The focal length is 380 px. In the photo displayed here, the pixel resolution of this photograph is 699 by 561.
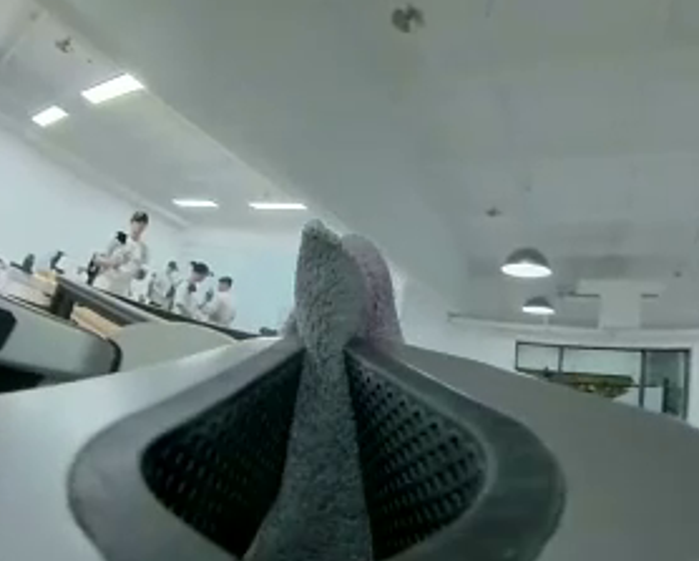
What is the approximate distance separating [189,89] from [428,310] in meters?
5.302

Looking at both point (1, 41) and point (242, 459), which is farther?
point (1, 41)

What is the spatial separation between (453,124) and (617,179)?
2239 millimetres

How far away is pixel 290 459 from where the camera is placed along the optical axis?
4.38 inches

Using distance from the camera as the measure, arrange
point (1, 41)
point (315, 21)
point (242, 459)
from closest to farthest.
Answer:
point (242, 459), point (315, 21), point (1, 41)

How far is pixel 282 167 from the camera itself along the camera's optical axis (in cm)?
285.9

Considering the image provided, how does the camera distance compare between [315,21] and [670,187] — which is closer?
[315,21]

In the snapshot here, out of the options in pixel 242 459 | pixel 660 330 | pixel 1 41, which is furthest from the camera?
pixel 660 330

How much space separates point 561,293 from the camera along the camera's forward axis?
6211 millimetres

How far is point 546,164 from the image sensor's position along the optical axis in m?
4.064

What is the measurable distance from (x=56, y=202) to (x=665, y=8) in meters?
8.163

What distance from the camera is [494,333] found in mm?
7432

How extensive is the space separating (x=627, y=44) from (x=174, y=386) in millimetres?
3719

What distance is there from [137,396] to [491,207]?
556.9 cm

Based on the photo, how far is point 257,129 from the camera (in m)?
2.549

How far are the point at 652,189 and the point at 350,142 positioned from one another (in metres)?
3.876

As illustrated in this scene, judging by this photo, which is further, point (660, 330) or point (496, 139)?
point (660, 330)

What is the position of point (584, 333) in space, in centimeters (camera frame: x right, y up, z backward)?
(403.9, -109.8, -632.0)

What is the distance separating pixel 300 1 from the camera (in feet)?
7.729

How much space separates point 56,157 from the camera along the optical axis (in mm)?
5193

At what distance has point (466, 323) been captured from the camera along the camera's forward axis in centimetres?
746.9

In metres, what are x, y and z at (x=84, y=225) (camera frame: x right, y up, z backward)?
(-4.561, 0.707, -5.730)

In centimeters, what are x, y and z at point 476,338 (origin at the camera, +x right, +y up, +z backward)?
(241.1, -116.8, -741.0)
